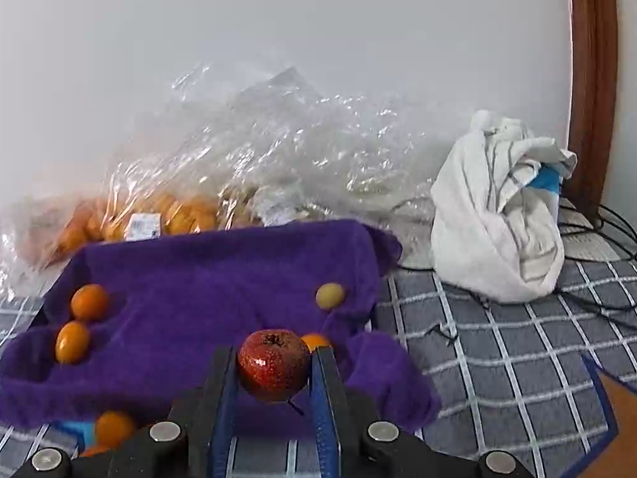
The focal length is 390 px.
**Is the width of the dark red pomegranate over 5.1 cm? Reply YES or NO.**
NO

**The dark red pomegranate stays put while the purple towel near (189,295) is moved to it. Is that move closer to the camera or farther from the camera?**
closer

